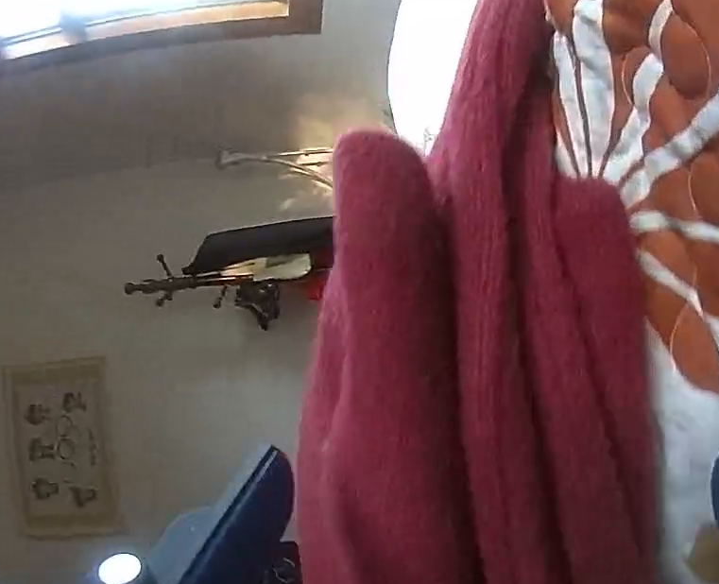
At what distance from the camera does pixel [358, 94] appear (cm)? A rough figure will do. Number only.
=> 280
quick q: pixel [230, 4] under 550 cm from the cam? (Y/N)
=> Y
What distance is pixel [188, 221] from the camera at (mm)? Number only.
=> 3016
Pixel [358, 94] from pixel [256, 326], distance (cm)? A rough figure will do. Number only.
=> 126
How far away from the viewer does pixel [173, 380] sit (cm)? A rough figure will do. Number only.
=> 284
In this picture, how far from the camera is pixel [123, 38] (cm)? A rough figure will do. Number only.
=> 224
